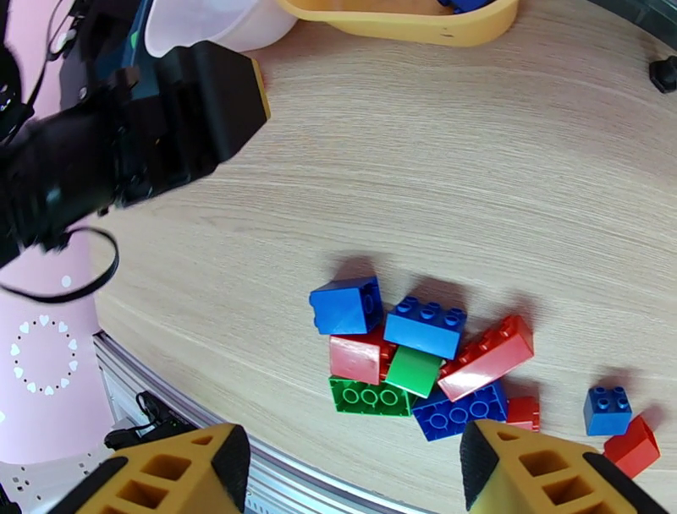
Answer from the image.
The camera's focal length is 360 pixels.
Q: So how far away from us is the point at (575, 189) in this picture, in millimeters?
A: 182 millimeters
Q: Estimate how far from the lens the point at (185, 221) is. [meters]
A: 0.340 meters
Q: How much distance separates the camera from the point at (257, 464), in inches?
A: 14.9 inches
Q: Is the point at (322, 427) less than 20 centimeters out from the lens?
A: No
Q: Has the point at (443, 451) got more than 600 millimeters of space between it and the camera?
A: No
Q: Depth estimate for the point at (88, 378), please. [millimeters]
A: 557 millimeters
